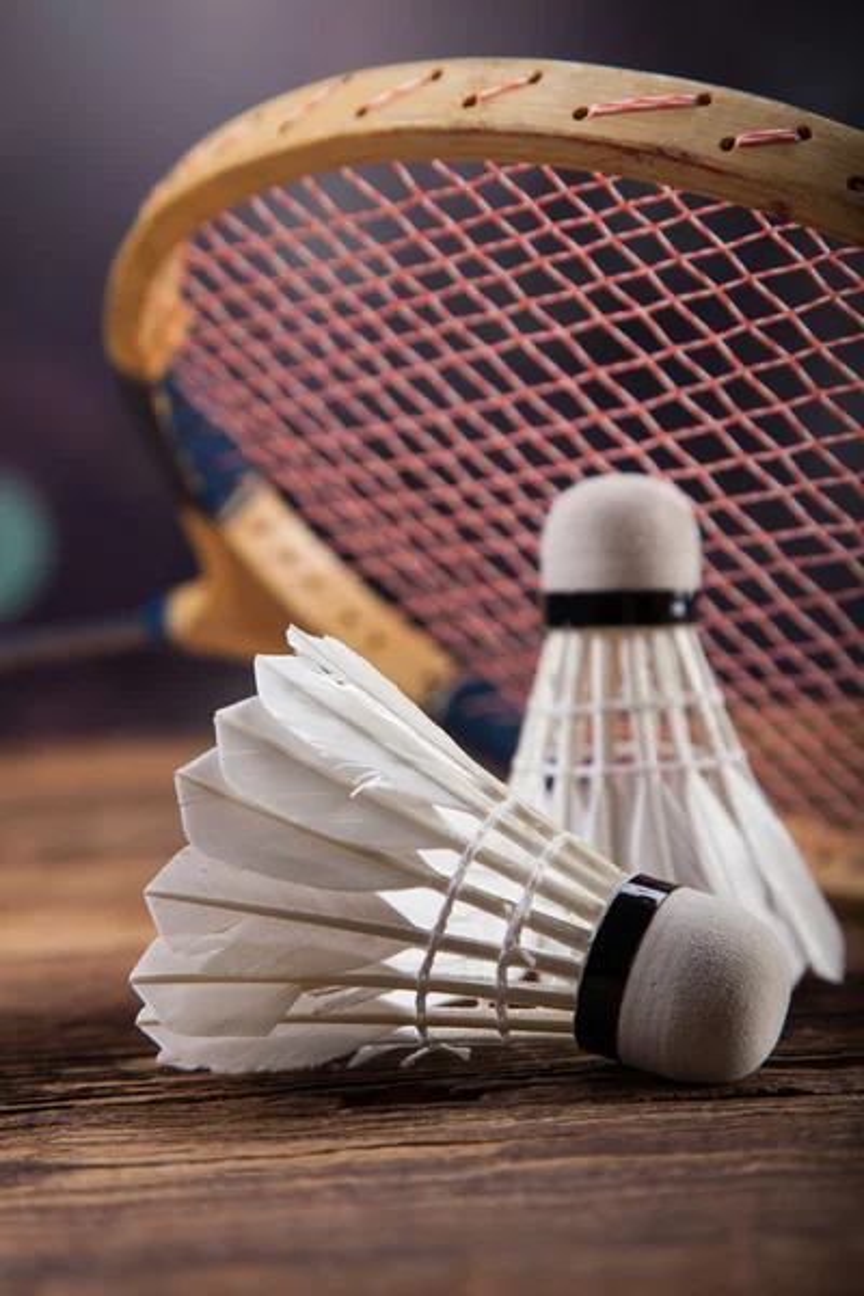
**What's the range from the camera to the white cork tip at pixel (703, 992)? Report lengths in inches. Roughly is fine. Say it as you would aloud.**
Ten inches.

**which one closer to camera, the black band on cork at pixel (614, 962) or the spot at pixel (729, 873)?**
The black band on cork at pixel (614, 962).

**What distance is the shuttlecock at pixel (417, 903) from the camera at? Report lengths in inches. Roughly is fine. Say it as you would aloud.**
Twelve inches.

**How far from the camera would you say the spot at pixel (528, 1005) is? Report lengths in inches. Roughly is fine. Say it as you would aloud.**
Eleven inches.

**Estimate, in the real 3D scene, the distance from the white cork tip at pixel (703, 992) to the shuttlecock at pixel (417, 903). Report lengths in inches. Roughly is fine. Say it as you would aloud.**
Two inches.

**So how far away from us is the spot at pixel (297, 808) in this picture? Report lengths in inches. Roughly is fine. Say it as you would aloud.**
Eleven inches.

**How far into the scene is the spot at pixel (668, 1018), counting from the camera? Report lengths in inches. Roughly is fine. Say it as you would aloud.**
Ten inches.

